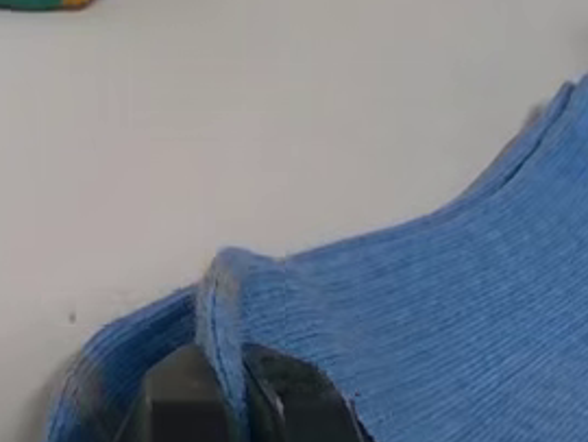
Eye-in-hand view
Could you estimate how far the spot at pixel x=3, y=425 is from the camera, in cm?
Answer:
10.9 cm
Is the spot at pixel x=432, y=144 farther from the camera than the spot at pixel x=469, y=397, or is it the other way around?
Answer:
The spot at pixel x=432, y=144
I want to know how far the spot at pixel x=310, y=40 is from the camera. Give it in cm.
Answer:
21.1 cm
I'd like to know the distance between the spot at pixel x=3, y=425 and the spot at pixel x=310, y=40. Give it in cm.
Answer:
13.0 cm
